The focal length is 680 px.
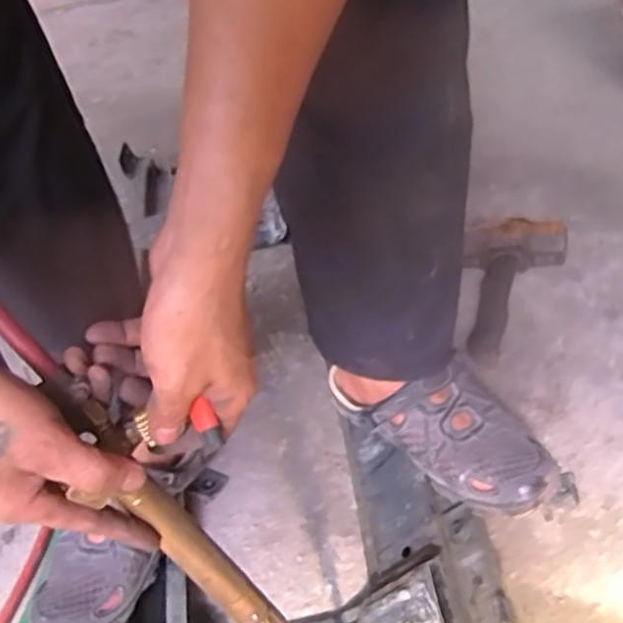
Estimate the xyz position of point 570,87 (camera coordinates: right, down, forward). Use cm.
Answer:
(49.4, -41.1, 128.1)

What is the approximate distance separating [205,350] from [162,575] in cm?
36.5

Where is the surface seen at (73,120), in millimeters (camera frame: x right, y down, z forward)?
(-186, -148, 607)

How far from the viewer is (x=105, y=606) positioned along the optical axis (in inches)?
23.35

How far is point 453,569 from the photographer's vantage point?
0.536 m

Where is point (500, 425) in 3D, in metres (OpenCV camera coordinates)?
(0.178, 0.109, 0.611)

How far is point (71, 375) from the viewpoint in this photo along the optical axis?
41.3cm

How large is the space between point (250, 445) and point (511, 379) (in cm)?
31.8

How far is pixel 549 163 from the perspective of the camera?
1.111 meters

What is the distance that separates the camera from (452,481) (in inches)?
22.77

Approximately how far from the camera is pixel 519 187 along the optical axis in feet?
3.464

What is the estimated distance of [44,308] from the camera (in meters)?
0.534

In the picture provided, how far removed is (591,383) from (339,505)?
0.331 meters

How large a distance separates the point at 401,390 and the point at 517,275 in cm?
37.2

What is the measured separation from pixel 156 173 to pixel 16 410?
0.905 meters

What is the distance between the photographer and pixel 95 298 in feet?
1.816

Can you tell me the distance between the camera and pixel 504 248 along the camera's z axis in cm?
89.9
